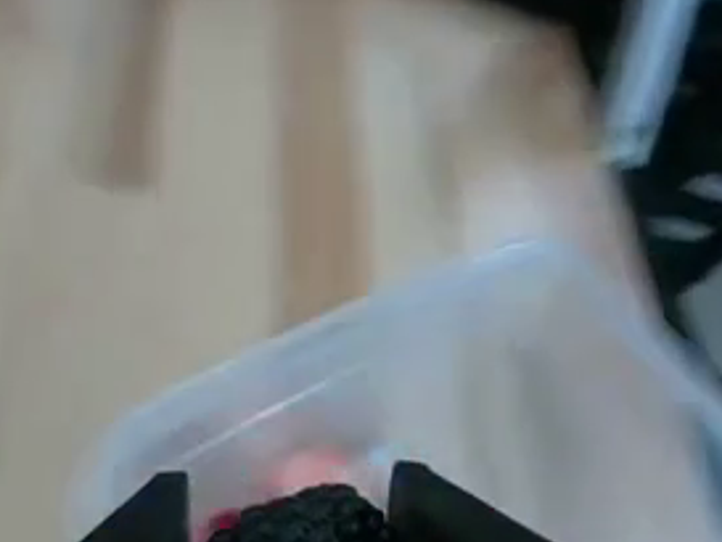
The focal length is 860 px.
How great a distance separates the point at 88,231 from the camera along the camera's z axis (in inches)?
11.85

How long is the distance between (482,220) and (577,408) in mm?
146

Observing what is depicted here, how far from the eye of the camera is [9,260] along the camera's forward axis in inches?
10.92

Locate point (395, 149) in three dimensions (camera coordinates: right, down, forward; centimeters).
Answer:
(1.4, -5.5, 41.0)

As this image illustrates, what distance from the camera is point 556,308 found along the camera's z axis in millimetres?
264

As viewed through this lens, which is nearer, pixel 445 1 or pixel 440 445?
pixel 440 445

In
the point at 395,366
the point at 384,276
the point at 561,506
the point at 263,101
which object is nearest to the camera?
the point at 395,366

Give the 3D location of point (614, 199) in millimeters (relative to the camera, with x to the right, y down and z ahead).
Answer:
(124, -34, 463)

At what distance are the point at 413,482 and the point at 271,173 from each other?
0.272 meters

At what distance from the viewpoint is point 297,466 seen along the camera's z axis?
244mm

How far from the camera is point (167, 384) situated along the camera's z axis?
0.276 meters

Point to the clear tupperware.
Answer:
(675,445)

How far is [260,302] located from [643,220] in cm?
23.1

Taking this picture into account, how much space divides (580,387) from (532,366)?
0.051 ft

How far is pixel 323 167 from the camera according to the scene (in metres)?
0.380

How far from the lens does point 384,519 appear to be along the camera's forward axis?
103mm

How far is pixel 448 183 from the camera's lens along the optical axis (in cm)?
41.1
